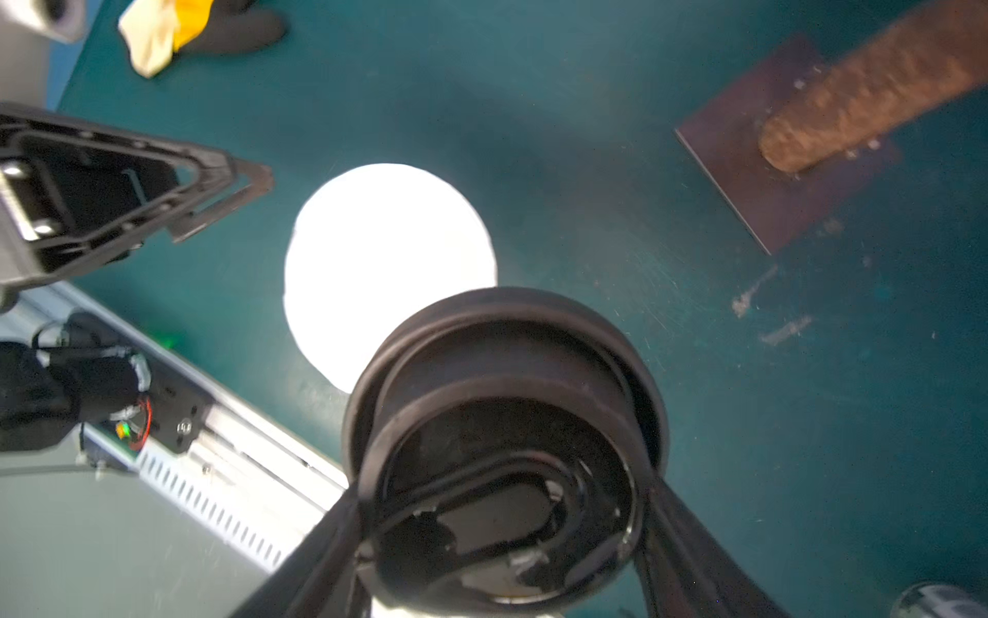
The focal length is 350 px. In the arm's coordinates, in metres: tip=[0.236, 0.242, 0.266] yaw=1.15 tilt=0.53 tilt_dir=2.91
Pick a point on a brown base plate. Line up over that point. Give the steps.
Brown base plate: pixel (780, 202)
Where the gripper would land: (527, 370)
Gap right in the image: about 0.241 m
Gap up in the image: about 0.153 m
Image right, in the arm's axes = (cos(yaw), sin(yaw)) = (cos(1.15), sin(1.15)) = (0.408, 0.913)
Image up, in the arm's axes = (-sin(yaw), cos(yaw)) = (-0.913, 0.408)
Move = gap right * image right + gap up * image up = 0.241 * (0.408, 0.913) + 0.153 * (-0.913, 0.408) = (-0.041, 0.282) m
New position = tip + move = (0.236, 0.242) + (-0.041, 0.282) = (0.195, 0.524) m
Distance to move = sqrt((-0.041)^2 + 0.282^2) = 0.285 m
Lined up to begin with (within 0.02 m)? 0.285 >= 0.02, so no
